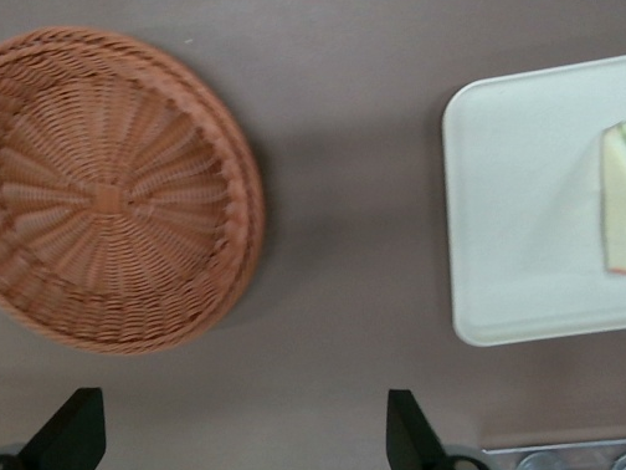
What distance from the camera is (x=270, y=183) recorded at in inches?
17.84

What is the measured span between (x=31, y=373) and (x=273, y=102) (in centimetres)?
41.3

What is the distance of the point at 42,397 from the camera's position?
0.54 meters

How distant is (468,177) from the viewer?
0.45 m

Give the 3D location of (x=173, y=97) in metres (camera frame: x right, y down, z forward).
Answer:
(-0.114, -0.112, 0.387)

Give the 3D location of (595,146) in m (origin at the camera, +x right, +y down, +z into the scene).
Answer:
(0.252, -0.079, 0.444)

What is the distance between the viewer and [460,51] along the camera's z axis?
416 millimetres

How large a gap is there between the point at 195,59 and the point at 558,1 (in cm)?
30.3

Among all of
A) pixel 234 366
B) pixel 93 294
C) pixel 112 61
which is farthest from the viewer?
pixel 234 366

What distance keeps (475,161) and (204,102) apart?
0.808 feet

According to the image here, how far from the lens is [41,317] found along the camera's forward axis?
1.479 ft

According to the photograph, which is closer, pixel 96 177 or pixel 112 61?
pixel 112 61

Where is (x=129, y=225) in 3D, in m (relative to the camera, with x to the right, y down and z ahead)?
(-0.177, -0.009, 0.454)

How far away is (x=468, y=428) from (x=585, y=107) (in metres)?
0.36

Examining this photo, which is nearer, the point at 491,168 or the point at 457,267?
the point at 491,168

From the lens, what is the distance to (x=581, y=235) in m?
0.47

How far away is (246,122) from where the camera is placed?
1.421 feet

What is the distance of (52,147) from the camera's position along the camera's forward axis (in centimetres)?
42.8

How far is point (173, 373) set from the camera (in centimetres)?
53.1

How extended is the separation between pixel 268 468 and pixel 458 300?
0.31 meters

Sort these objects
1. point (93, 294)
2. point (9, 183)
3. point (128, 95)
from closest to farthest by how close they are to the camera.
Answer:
point (128, 95), point (9, 183), point (93, 294)

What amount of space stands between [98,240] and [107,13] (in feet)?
0.68
